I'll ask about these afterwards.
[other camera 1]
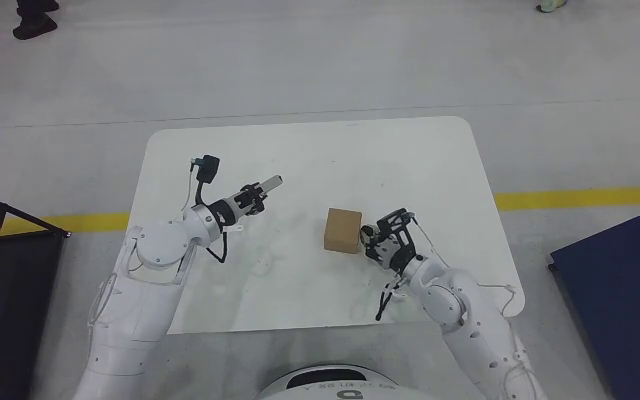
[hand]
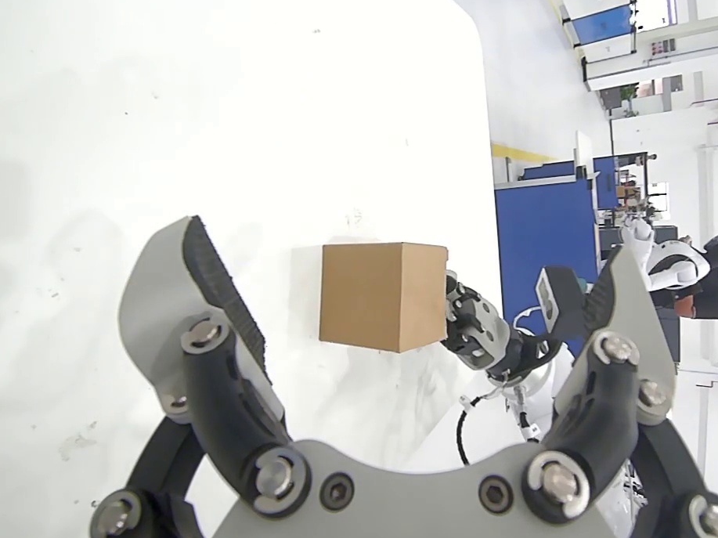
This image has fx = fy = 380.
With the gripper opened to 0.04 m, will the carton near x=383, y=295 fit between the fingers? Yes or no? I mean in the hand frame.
No.

